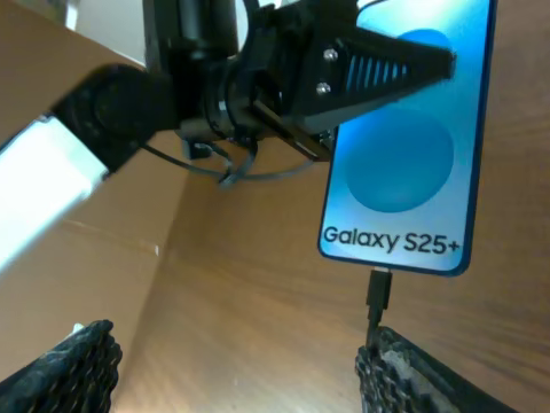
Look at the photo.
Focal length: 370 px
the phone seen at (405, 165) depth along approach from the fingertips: 0.106 m
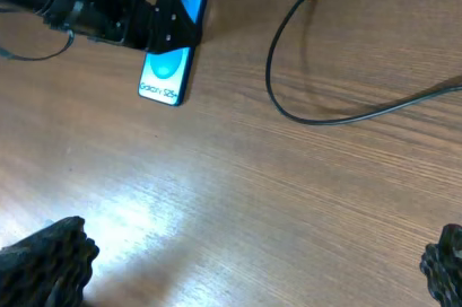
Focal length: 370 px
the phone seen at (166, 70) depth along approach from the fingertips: 0.343 m
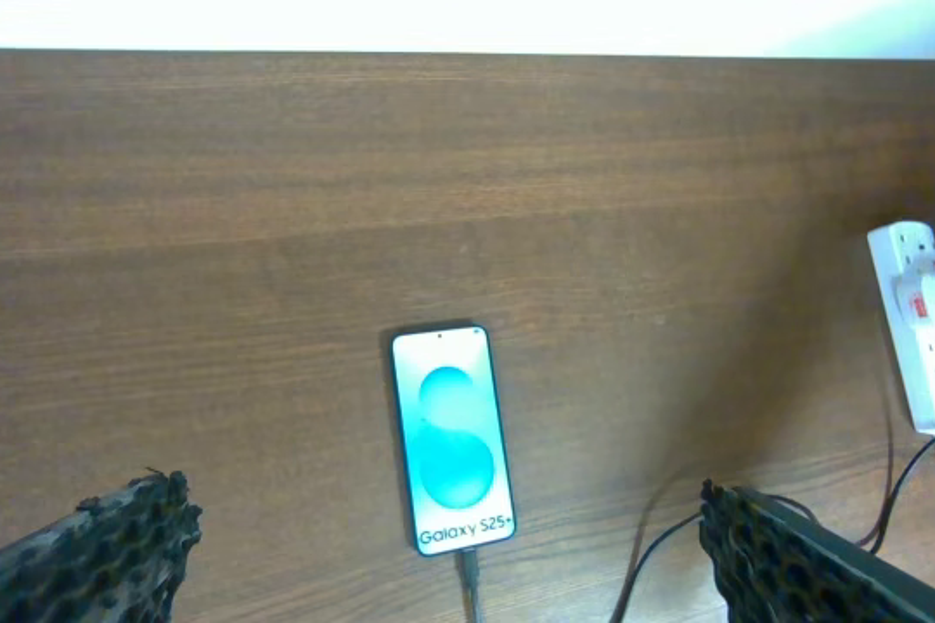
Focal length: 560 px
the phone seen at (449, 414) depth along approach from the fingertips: 0.266 m
